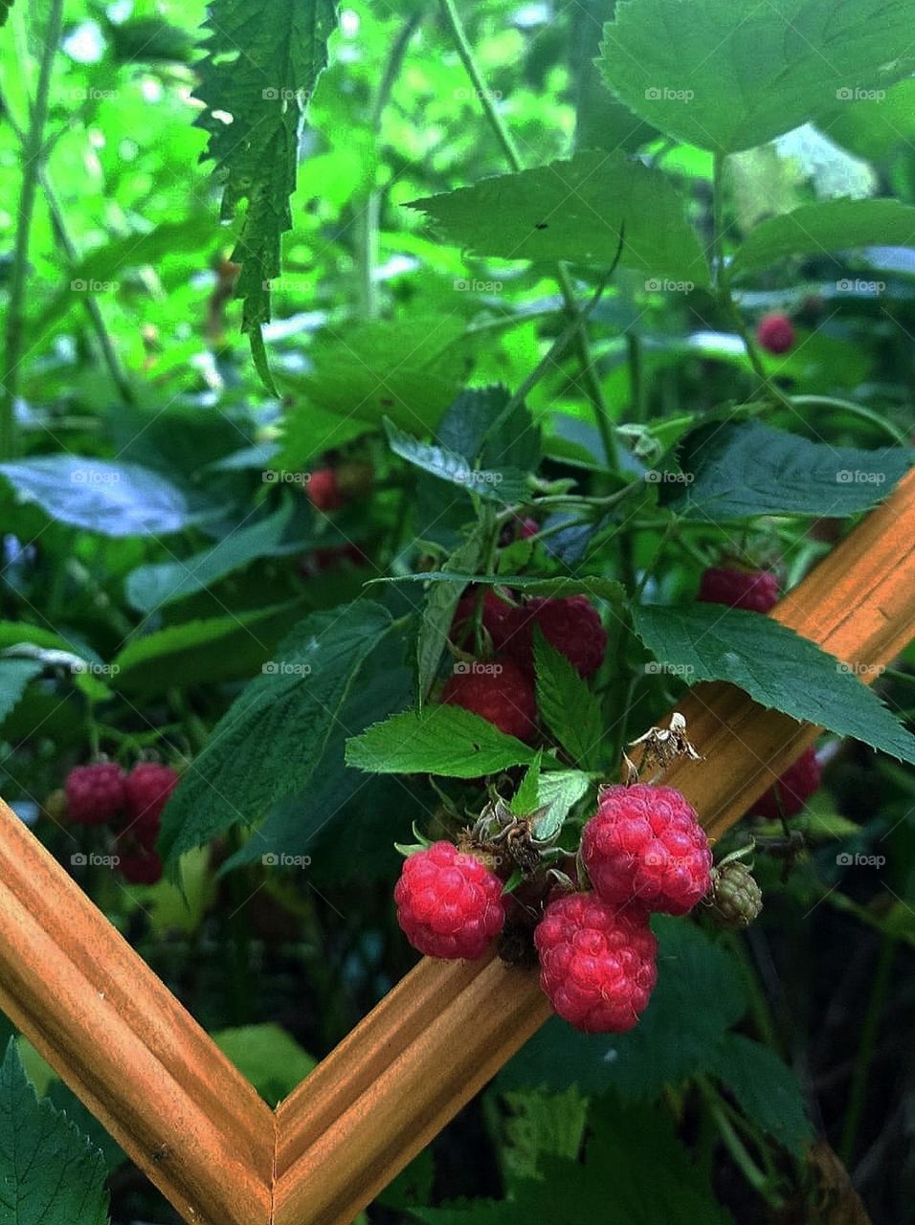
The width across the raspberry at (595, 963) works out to 17 mm.
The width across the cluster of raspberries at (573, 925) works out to 44 mm.
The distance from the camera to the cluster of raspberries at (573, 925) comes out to 240 mm.
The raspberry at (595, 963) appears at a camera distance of 235 mm.
